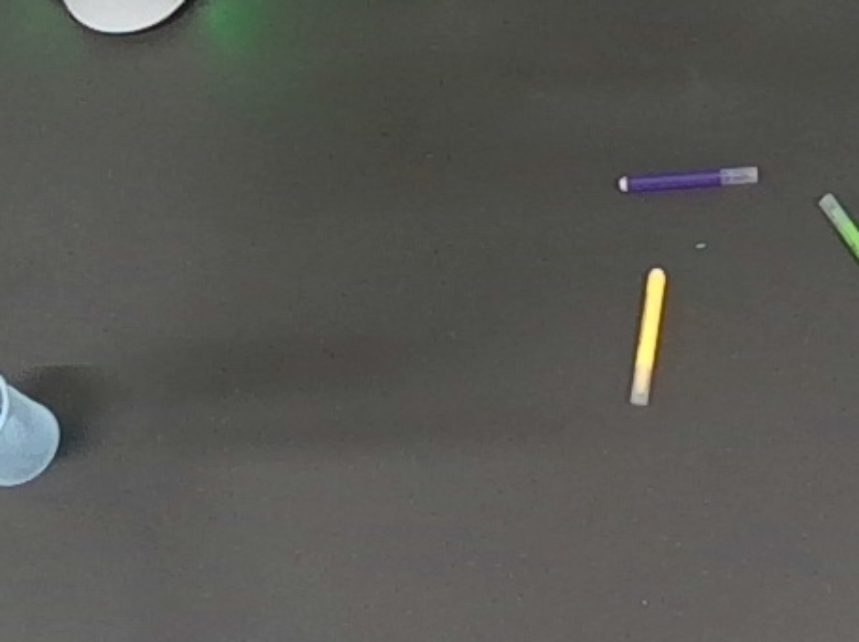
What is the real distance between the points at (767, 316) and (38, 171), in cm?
73.2
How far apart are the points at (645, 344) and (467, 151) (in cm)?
27.4
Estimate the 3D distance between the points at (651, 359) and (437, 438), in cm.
20.6
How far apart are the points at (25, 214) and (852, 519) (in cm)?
84.0
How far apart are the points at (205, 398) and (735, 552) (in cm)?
49.9
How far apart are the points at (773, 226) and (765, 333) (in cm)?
10.9
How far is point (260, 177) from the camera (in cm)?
120.1
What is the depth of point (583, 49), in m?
1.223
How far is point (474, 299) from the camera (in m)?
1.148
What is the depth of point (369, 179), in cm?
119.7
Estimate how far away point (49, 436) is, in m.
1.107
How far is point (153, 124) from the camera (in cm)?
122.5
